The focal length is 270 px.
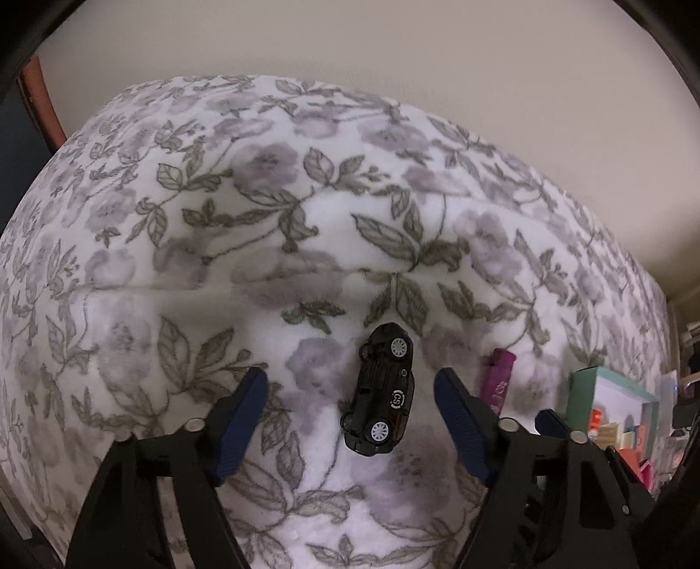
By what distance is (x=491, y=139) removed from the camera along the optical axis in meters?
0.276

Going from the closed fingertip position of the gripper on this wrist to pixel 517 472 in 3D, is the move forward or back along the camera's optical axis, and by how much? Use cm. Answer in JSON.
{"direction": "back", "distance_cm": 8.0}

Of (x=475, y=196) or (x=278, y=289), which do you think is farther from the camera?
(x=475, y=196)

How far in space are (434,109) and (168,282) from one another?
1.172 ft

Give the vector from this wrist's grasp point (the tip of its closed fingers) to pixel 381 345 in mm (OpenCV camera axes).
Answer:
(18, -10, 16)

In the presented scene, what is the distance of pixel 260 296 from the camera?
166 mm

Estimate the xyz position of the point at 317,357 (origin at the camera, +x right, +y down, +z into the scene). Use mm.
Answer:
(-19, 35, 162)

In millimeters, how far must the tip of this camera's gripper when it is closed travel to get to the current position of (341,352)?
34

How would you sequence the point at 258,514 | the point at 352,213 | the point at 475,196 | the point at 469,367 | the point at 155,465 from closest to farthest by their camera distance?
the point at 155,465 → the point at 258,514 → the point at 469,367 → the point at 352,213 → the point at 475,196

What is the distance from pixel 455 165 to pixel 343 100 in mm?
161

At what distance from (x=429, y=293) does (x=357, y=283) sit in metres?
0.051

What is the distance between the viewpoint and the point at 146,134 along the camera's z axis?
0.220 m

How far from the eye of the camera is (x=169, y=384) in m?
0.140

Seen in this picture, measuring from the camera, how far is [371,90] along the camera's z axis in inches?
10.99

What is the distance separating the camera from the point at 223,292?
164 mm

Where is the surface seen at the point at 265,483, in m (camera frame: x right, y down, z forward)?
(-0.050, 0.110, 0.129)

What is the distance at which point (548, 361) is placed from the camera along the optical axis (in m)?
0.180

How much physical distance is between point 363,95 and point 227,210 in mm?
240

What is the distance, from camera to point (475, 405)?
83 mm

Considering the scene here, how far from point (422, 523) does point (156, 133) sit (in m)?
0.467

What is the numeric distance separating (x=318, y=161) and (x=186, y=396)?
0.216m

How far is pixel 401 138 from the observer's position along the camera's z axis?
247 millimetres

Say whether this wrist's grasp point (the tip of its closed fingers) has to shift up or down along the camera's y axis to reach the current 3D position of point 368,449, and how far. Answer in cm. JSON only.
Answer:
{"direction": "down", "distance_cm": 4.3}

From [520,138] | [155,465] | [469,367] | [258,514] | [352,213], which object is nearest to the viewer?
[155,465]

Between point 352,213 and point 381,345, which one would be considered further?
point 352,213

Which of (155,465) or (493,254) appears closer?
(155,465)

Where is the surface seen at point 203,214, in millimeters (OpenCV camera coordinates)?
(-117, -70, 187)
